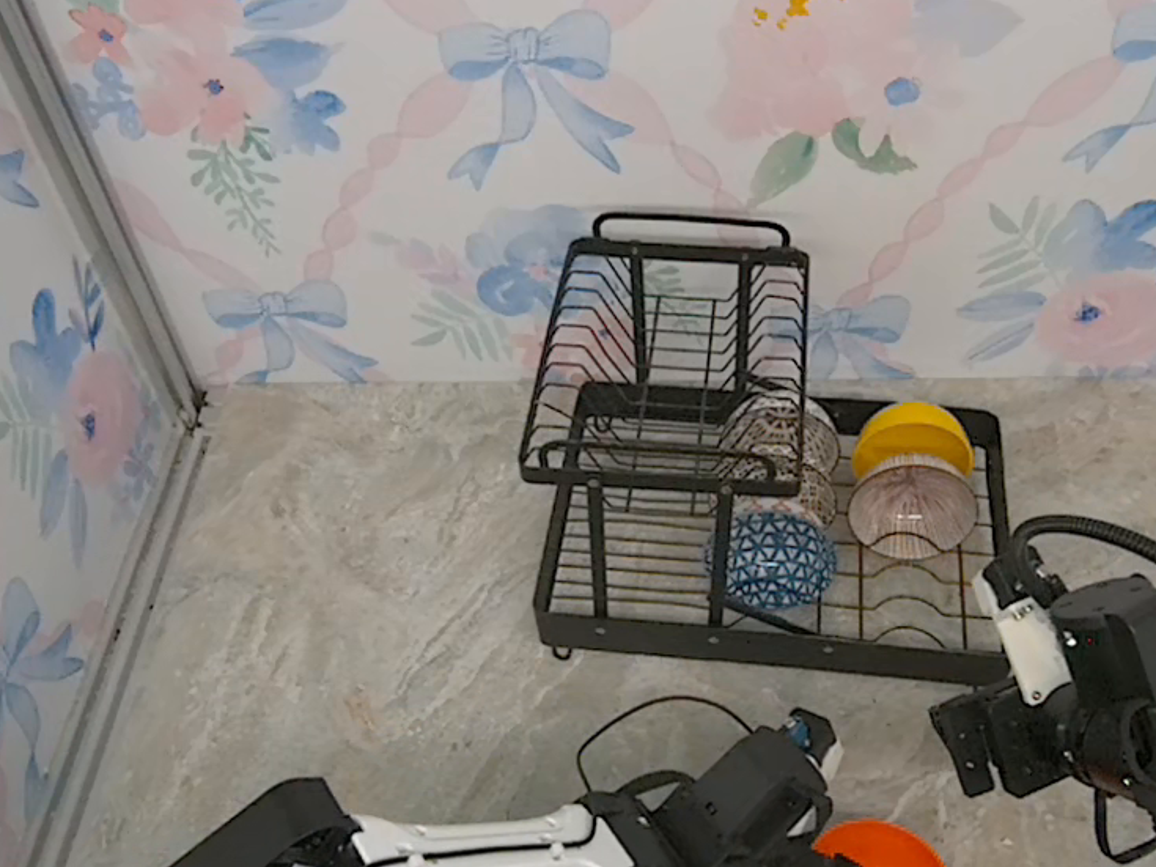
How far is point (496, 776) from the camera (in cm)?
95.9
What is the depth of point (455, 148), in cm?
104.6
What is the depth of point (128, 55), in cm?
97.4
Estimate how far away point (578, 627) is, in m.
0.990
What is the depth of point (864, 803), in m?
0.950
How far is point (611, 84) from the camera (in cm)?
100.4
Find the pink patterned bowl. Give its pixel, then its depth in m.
(913, 507), 1.098 m
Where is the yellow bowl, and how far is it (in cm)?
(905, 428), 107.3 cm
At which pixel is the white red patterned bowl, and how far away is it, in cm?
(795, 449), 84.6 cm
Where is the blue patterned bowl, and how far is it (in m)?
(780, 562), 1.057 m
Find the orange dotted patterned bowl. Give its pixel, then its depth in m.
(799, 482), 0.843 m
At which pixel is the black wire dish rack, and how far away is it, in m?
(702, 504), 0.888 m
